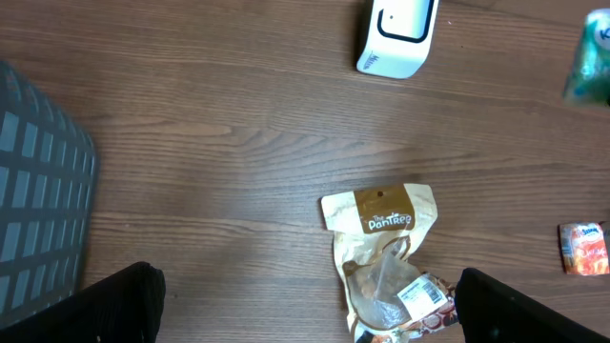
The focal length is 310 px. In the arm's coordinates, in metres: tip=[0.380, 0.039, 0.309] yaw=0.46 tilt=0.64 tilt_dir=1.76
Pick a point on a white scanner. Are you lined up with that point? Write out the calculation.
White scanner: pixel (396, 19)
Where the gripper would land if it went straight down: (257, 236)
Offset right in the picture ≈ 0.168 m
Offset up in the picture ≈ 0.284 m
Picture right, in the arm's axes = (cos(yaw), sin(yaw)) = (cos(0.46), sin(0.46)) = (0.896, 0.444)
Picture up, in the arm's axes = (-sin(yaw), cos(yaw)) = (-0.444, 0.896)
Move = offset right × picture right + offset up × picture up = 0.168 × (0.896, 0.444) + 0.284 × (-0.444, 0.896) = (0.024, 0.329) m
Goal = tip + move = (0.380, 0.039) + (0.024, 0.329) = (0.404, 0.368) m
Distance to move = √(0.024² + 0.329²) = 0.330 m
Lined up (within 0.02 m)? 0.330 ≥ 0.02, so no
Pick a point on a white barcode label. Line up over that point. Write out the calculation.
White barcode label: pixel (422, 296)
Where the gripper would land if it went straight down: (257, 236)
Offset right in the picture ≈ 0.194 m
Offset up in the picture ≈ -0.068 m
Picture right, in the arm's axes = (cos(yaw), sin(yaw)) = (cos(0.46), sin(0.46)) = (0.896, 0.444)
Picture up, in the arm's axes = (-sin(yaw), cos(yaw)) = (-0.444, 0.896)
Move = offset right × picture right + offset up × picture up = 0.194 × (0.896, 0.444) + (-0.068) × (-0.444, 0.896) = (0.204, 0.025) m
Goal = tip + move = (0.380, 0.039) + (0.204, 0.025) = (0.584, 0.064) m
Distance to move = √(0.204² + 0.025²) = 0.206 m
Already lined up (within 0.02 m)? 0.206 ≥ 0.02, so no
